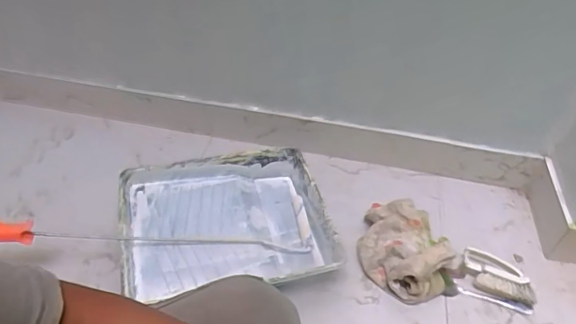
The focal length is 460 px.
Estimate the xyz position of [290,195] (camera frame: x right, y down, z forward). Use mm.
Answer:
(5, 65, 898)

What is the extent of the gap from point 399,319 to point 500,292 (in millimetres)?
175

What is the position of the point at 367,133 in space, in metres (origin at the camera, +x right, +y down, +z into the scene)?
(0.160, -0.058, 0.932)

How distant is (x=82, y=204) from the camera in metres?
0.95

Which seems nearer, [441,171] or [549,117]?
[549,117]

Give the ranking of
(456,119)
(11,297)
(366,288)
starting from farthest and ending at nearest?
(456,119), (366,288), (11,297)

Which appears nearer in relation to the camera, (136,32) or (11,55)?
(136,32)

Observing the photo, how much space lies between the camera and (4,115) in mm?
1100

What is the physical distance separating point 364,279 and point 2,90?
2.952ft

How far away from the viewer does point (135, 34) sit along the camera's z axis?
31.30 inches

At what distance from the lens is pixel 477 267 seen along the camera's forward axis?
0.79 m

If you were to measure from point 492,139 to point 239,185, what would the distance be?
509 millimetres

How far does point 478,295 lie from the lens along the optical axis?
77.2 cm

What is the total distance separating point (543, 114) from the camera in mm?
839

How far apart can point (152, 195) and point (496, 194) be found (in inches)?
27.24

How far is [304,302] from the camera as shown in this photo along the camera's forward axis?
74.8 cm

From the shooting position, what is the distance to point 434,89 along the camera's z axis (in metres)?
0.78

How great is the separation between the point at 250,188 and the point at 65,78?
1.540 feet

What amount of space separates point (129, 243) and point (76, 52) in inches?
16.41

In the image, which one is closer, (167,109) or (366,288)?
(366,288)

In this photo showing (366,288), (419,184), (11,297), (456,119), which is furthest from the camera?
(419,184)

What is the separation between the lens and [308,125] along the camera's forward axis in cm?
93.8

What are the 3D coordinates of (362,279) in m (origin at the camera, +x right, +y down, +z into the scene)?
(0.126, 0.200, 0.782)
